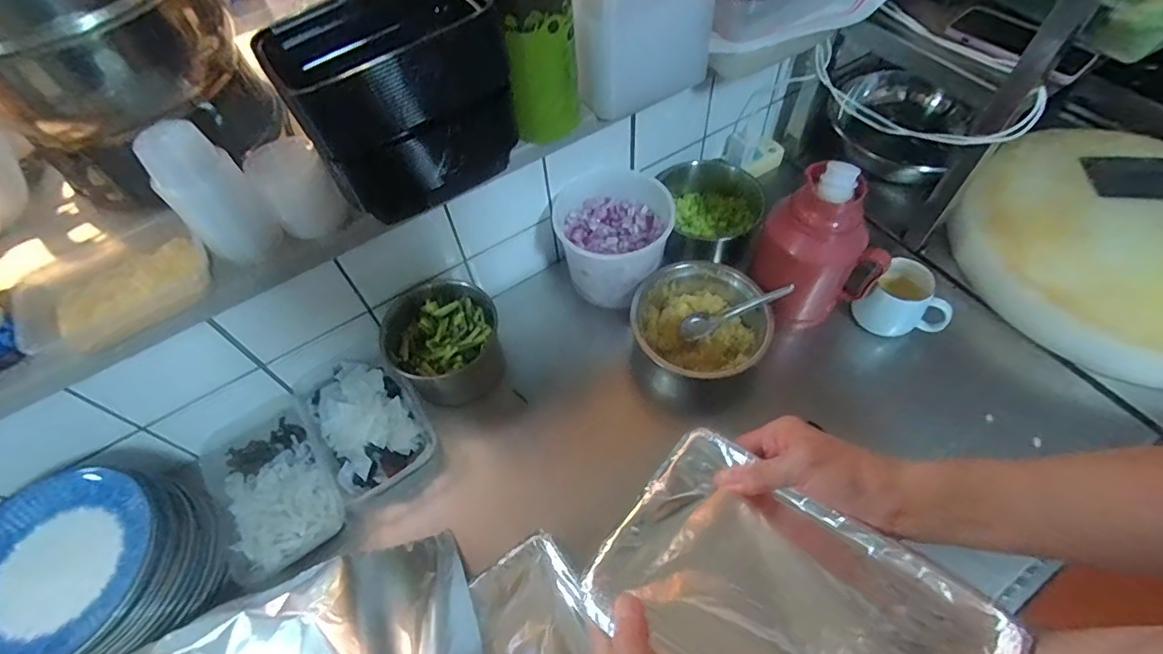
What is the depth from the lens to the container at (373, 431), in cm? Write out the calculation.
Edge pixels: (339, 361), (398, 484)
Physical span across the line of sight ≈ 18.8 cm
Span in pixels = √((398 - 339)² + (484 - 361)²) = 136 px
Focal length ≈ 540 px
Depth = focal length · physical span / span in pixels = 540 · 18.8 / 136 = 74.6 cm
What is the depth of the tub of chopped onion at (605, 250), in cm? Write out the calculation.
Edge pixels: (615, 168), (615, 310)
Physical span across the line of sight ≈ 21.6 cm
Span in pixels = 310 - 168 = 142 px
Depth = focal length · physical span / span in pixels = 540 · 21.6 / 142 = 82.1 cm
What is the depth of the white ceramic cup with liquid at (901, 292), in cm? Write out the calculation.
Edge pixels: (849, 307), (952, 307)
Physical span across the line of sight ≈ 14.5 cm
Span in pixels = 952 - 849 = 103 px
Depth = focal length · physical span / span in pixels = 540 · 14.5 / 103 = 76.0 cm
